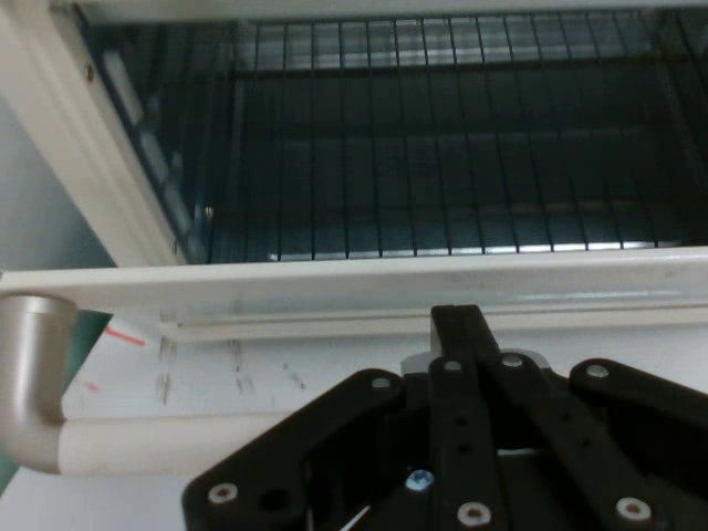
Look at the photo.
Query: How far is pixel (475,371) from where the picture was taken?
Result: around 14 cm
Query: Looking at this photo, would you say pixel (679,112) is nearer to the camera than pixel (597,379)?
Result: no
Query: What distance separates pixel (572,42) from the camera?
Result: around 57 cm
